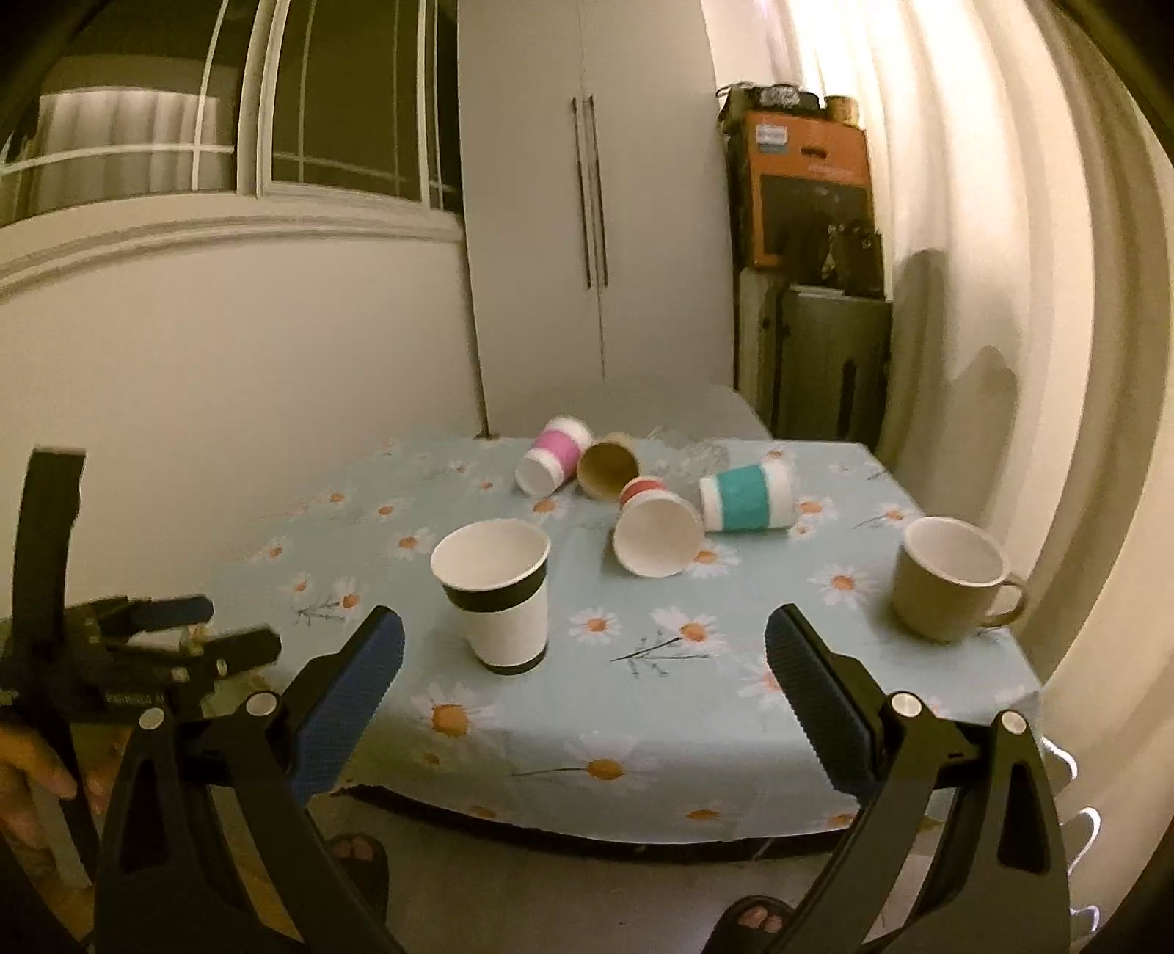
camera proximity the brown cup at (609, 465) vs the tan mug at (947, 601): The tan mug.
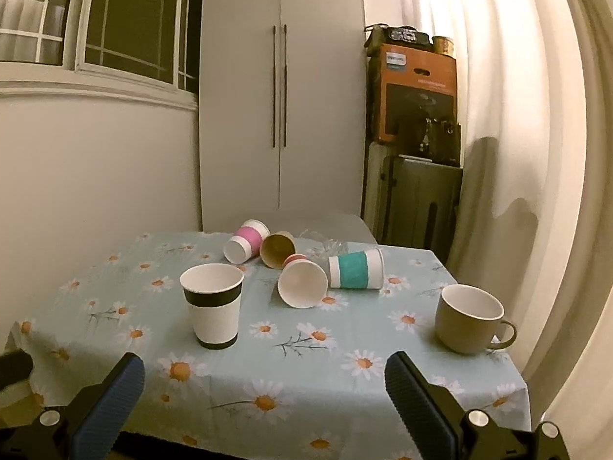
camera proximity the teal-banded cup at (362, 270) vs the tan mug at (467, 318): The tan mug.
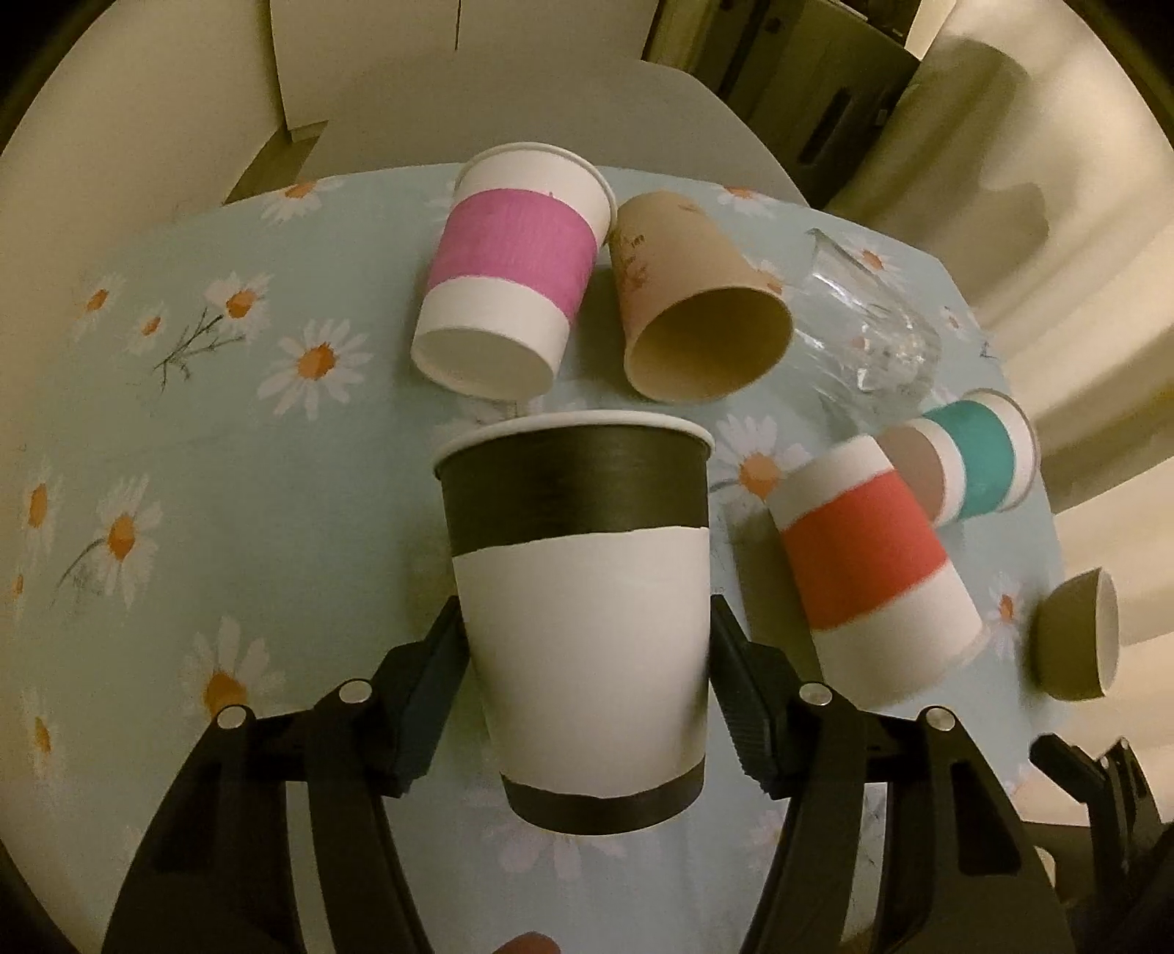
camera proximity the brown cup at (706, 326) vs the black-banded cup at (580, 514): The black-banded cup.
